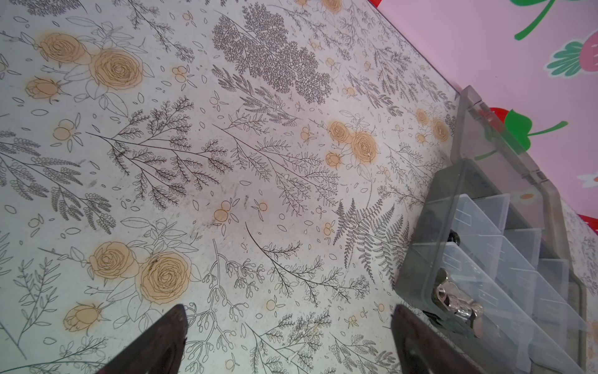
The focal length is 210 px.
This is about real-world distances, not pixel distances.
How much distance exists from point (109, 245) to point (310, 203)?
0.185 meters

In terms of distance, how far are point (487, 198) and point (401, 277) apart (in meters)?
0.183

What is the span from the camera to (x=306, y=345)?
0.208 m

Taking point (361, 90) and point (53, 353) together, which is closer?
point (53, 353)

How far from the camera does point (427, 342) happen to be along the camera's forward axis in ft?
0.230

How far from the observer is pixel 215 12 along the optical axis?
0.800 feet

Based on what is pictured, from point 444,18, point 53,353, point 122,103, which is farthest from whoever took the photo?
point 444,18

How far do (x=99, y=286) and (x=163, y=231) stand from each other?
0.056 metres

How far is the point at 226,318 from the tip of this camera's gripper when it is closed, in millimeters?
121

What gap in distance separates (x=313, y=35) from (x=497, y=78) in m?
0.363

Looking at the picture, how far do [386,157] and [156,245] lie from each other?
11.53 inches

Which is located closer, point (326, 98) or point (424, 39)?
point (326, 98)

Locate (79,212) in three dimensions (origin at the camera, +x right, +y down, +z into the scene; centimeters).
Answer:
(-16.8, 1.2, 16.6)

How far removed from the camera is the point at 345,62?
1.002ft

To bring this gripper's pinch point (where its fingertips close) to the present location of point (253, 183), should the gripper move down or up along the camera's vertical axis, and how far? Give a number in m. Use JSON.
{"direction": "up", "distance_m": 0.063}

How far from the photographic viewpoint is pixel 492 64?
0.374 m

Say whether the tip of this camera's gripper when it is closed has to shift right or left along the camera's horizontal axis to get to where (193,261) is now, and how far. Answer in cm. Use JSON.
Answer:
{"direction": "left", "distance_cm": 8.6}

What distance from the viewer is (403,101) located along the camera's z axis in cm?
33.6

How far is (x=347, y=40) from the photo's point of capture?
1.037 ft

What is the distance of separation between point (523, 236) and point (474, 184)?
0.101m

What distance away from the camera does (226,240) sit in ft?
0.658

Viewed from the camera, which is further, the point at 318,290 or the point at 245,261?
the point at 318,290

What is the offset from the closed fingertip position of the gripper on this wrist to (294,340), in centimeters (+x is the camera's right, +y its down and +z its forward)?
(0.4, 8.1, 11.0)

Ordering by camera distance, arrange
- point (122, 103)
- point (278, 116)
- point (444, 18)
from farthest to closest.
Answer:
point (444, 18) → point (278, 116) → point (122, 103)

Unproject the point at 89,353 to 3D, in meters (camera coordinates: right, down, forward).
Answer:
(-0.147, 0.107, 0.152)

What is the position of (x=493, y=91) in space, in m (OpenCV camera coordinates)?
(0.392, -0.189, 0.404)

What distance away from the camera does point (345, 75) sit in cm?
30.1
